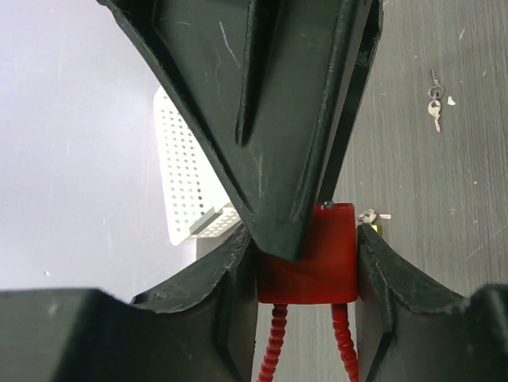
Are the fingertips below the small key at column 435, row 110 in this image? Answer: Yes.
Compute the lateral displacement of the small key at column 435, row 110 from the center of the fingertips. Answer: Close to 12.7 centimeters to the right.
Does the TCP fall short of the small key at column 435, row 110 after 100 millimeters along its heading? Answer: Yes.
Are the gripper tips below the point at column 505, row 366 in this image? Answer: No.
